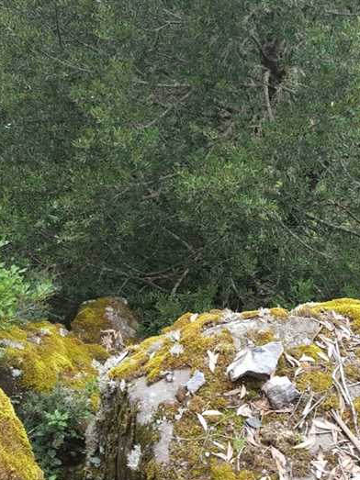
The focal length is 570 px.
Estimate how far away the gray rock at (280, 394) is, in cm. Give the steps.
Endpoints: (271, 377), (288, 406)
Physical span ≈ 15.5 cm
Span in pixels = √((288 − 271)² + (406 − 377)²) = 34 px
Distance = focal length × physical span ÷ span in pixels = 570 × 15.5 ÷ 34 = 259.9 cm
